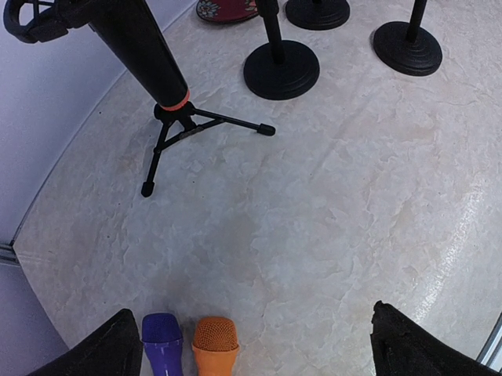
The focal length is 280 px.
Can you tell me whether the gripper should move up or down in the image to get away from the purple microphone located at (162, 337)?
up
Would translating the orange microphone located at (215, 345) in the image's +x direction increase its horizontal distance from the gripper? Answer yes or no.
no
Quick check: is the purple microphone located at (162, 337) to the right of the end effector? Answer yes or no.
no
